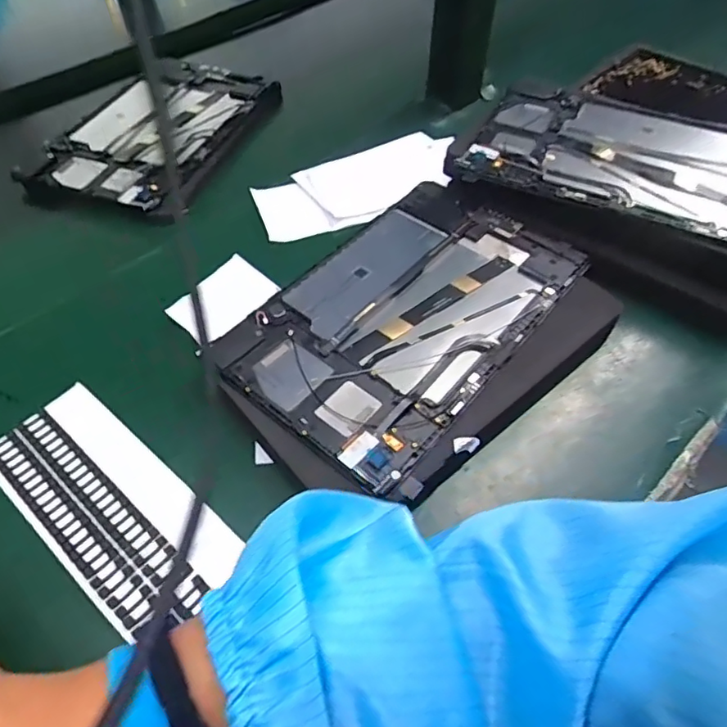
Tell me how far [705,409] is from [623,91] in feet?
1.31

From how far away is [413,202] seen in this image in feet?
1.45

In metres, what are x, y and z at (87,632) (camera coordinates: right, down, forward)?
(-0.136, 0.133, 0.275)

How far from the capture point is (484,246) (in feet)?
1.36

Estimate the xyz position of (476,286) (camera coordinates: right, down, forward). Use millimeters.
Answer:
(78, -53, 388)

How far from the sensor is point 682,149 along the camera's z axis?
445 millimetres

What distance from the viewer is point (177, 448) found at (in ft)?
1.10

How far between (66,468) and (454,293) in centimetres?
26.9

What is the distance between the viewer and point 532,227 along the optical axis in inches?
16.56

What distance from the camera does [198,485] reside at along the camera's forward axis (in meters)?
0.32

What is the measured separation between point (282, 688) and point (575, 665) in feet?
0.31

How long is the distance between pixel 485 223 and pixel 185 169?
0.27m

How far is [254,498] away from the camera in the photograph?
0.32 meters

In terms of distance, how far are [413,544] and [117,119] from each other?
21.07 inches

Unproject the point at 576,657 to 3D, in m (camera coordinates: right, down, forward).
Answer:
(0.067, 0.092, 0.175)

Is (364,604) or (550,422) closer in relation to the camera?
(364,604)

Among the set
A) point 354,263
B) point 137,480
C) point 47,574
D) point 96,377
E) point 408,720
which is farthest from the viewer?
point 354,263

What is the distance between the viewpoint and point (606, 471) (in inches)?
13.10

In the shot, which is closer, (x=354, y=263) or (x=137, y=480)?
(x=137, y=480)

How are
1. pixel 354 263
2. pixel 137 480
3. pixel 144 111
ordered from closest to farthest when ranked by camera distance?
pixel 137 480 < pixel 354 263 < pixel 144 111

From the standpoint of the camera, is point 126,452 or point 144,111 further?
point 144,111

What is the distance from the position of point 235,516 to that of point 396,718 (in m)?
0.16

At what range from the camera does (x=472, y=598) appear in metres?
0.20
